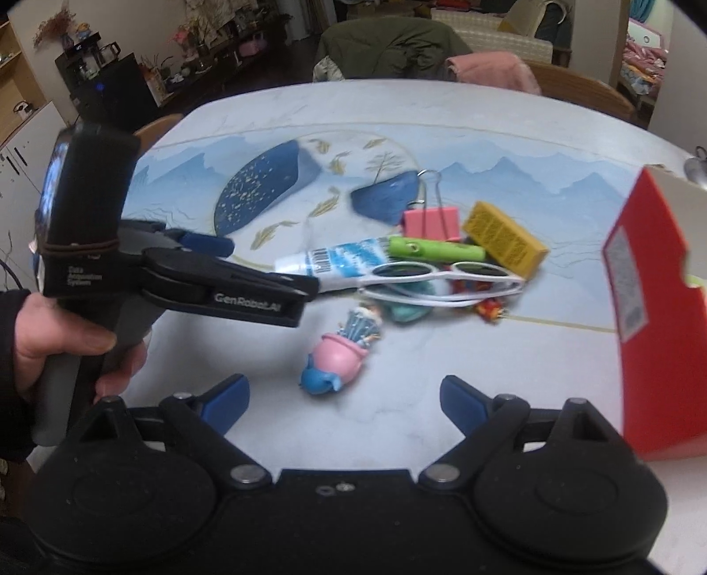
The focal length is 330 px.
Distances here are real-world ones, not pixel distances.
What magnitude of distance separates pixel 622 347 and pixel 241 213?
16.37 inches

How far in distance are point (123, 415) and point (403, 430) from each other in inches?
7.19

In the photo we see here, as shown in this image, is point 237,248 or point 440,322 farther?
point 237,248

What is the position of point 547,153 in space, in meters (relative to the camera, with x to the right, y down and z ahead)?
(0.270, -0.199, 0.350)

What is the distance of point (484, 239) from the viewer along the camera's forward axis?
26.1 cm

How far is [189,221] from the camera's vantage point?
37.8 centimetres

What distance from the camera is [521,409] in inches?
3.19

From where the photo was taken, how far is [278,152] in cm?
42.6

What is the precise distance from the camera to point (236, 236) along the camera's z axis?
344mm

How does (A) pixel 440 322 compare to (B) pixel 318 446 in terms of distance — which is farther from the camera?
(A) pixel 440 322

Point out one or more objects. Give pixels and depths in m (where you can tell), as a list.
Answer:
- red cardboard box (654,319)
- pink binder clip (429,224): 0.282 m
- green stick (435,250): 0.262 m
- yellow box (504,239): 0.246 m

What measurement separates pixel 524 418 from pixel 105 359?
20.1cm

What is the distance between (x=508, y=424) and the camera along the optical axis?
2.92 inches

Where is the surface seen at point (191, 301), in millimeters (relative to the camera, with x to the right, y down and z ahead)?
(-73, 0, 145)

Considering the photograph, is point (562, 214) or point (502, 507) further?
point (562, 214)

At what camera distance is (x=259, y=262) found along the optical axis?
31.6 cm

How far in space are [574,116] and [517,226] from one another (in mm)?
391

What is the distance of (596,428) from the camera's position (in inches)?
2.64
